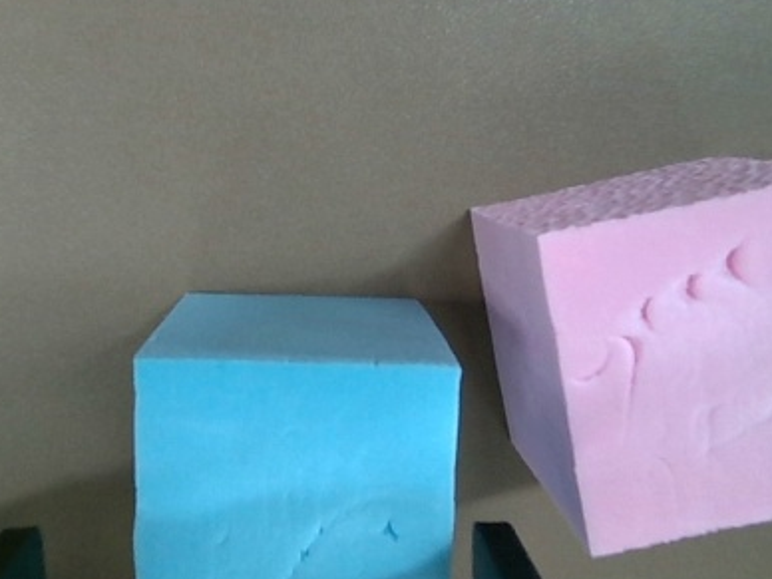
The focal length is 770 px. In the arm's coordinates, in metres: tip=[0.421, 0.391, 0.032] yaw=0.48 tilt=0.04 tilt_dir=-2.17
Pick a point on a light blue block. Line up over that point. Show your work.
Light blue block: pixel (291, 482)
Going straight down, the gripper lands at: (258, 542)
Offset right in the image ≈ 0.008 m
Offset up in the image ≈ 0.023 m
Image right, in the arm's axes = (cos(yaw), sin(yaw)) = (cos(0.48), sin(0.48)) = (0.887, 0.462)
Image up, in the arm's axes = (-sin(yaw), cos(yaw)) = (-0.462, 0.887)
Move = offset right · image right + offset up · image up = 0.008 · (0.887, 0.462) + 0.023 · (-0.462, 0.887) = (-0.004, 0.024) m
Goal = tip + move = (0.421, 0.391) + (-0.004, 0.024) = (0.417, 0.415) m
Length of the move = √((-0.004)² + 0.024²) = 0.024 m
Lined up before moving (within 0.02 m)? 0.024 ≥ 0.02, so no
